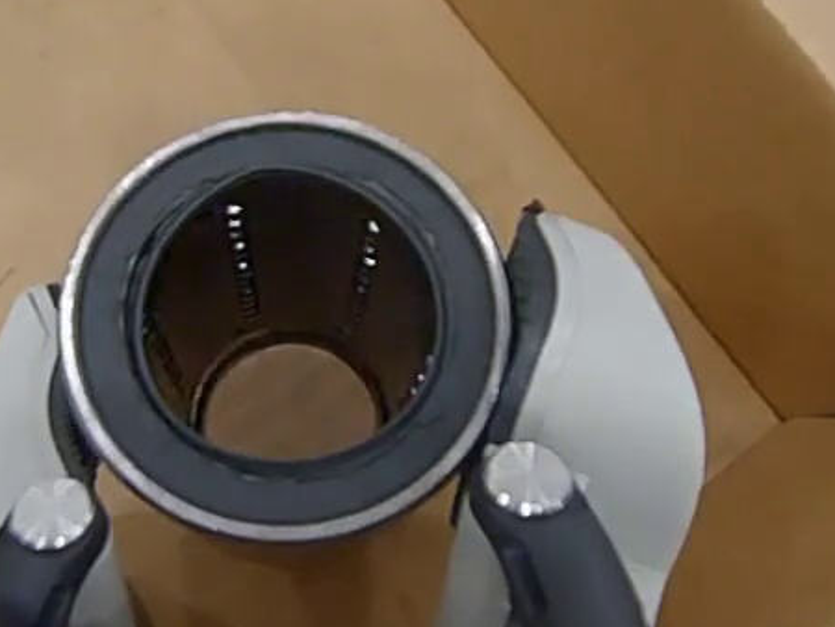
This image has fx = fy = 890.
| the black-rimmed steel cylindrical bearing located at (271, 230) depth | 0.122 meters. |
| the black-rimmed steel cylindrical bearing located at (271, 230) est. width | 0.052 meters. |
